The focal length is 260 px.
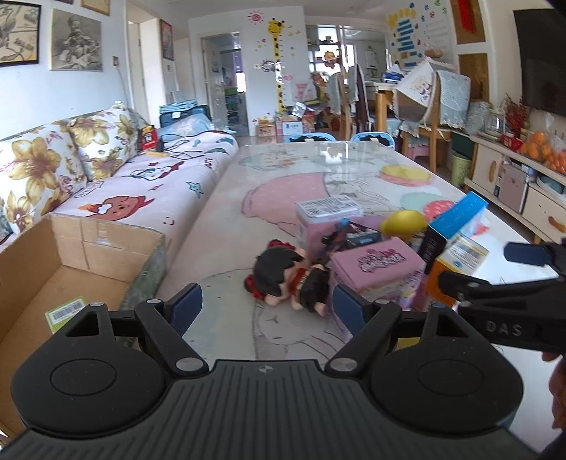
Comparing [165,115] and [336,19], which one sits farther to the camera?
[336,19]

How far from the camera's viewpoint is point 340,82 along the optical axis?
215.0cm

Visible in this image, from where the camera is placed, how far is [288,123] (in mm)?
3590

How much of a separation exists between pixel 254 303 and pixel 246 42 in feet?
13.392

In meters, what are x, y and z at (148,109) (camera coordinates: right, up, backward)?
(-1.269, 1.215, -2.400)

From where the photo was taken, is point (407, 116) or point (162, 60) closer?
point (407, 116)

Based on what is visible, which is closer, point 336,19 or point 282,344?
point 282,344

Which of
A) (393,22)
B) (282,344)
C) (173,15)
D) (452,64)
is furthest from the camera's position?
(173,15)

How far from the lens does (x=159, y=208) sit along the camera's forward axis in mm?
727

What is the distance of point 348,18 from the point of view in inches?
132.79

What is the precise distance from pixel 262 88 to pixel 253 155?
3.272m

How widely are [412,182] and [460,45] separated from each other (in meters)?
1.932

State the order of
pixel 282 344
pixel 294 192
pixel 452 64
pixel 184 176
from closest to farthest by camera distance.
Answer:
1. pixel 282 344
2. pixel 294 192
3. pixel 184 176
4. pixel 452 64

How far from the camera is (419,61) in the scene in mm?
1936

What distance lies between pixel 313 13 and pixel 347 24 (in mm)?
633

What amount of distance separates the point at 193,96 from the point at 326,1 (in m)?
2.529

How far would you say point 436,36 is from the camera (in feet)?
5.010

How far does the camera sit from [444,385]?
42 mm

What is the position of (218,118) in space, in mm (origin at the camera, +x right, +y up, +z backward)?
(-857, 1810, -4226)

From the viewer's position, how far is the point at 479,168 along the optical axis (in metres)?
1.263

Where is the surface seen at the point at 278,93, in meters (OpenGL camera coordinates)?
(0.150, 1.956, -3.624)

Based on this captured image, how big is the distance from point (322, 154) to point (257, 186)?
32.7cm

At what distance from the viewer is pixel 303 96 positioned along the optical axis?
11.912ft
